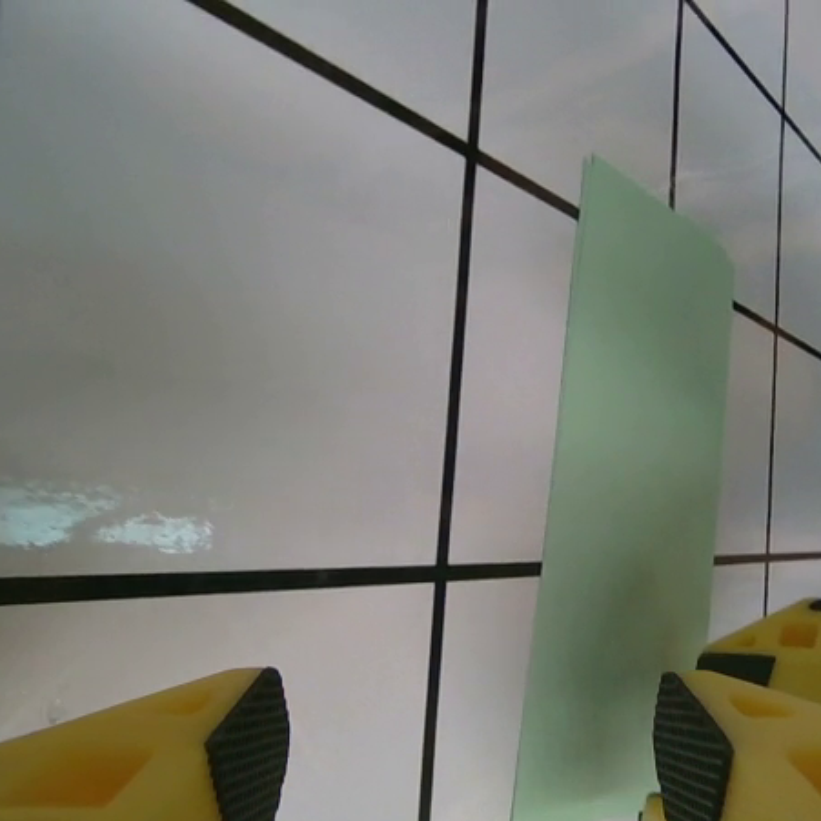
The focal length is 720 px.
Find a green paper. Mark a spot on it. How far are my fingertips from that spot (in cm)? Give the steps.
Where the fingertips would meet: pixel (471, 703), depth ≈ 9.4 cm
Green paper: pixel (623, 599), depth ≈ 22.3 cm
Ahead = object depth − fingertip depth = 22.3 − 9.4 = 12.9 cm
Right of the fingertips ≈ 4.9 cm
Down from the fingertips ≈ 1.5 cm
Distance = √(ahead² + right² + down²) = √(12.9² + 4.9² + 1.5²) = 13.9 cm
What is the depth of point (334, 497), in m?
0.143
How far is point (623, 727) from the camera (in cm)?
22.3
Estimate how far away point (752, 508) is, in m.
0.297
